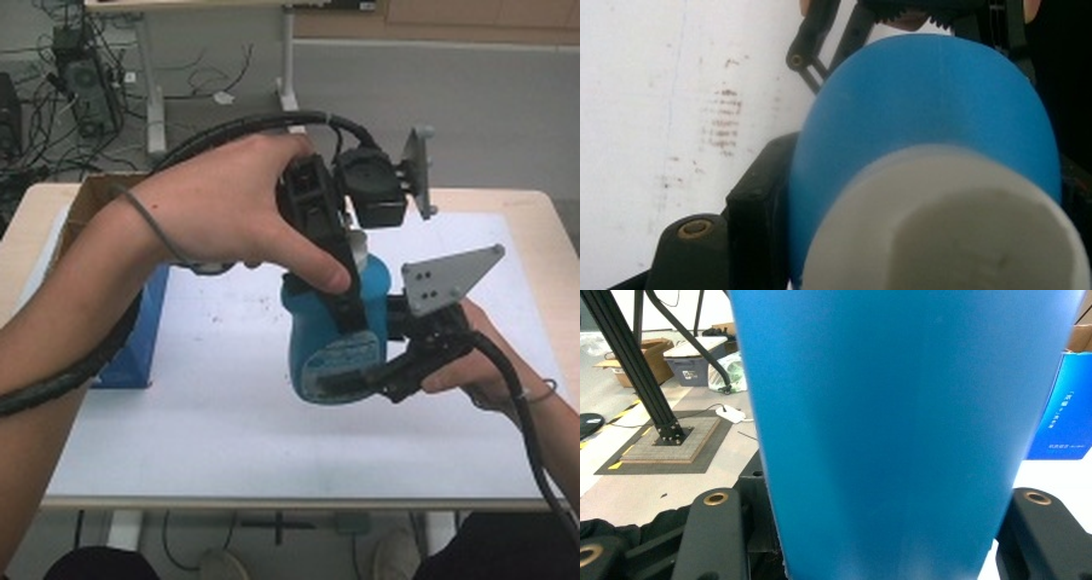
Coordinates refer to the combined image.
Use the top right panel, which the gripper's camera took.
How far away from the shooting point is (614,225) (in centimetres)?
43.2

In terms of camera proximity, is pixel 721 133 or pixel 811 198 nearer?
pixel 811 198

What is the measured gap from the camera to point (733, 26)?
406mm

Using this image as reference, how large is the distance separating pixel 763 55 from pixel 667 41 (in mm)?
108

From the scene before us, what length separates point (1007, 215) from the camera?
0.175 feet

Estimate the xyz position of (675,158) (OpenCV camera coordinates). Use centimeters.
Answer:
(-17.6, 1.5, 42.0)

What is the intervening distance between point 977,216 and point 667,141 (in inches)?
16.60

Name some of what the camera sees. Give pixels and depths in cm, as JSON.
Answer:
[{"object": "white faceted cap", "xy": [948, 254], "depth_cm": 5.4}]

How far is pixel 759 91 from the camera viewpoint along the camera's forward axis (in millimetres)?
406

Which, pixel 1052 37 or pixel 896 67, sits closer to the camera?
pixel 896 67

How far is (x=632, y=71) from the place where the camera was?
42.1 centimetres

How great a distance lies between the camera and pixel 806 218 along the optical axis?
80 millimetres

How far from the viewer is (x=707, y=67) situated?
0.412 metres

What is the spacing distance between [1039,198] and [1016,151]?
0.021 meters

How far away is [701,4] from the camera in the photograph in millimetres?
408

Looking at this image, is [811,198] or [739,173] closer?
[811,198]

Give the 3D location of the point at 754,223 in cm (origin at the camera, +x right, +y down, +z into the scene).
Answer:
(-1.7, 1.6, 7.8)

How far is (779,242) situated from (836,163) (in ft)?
0.074
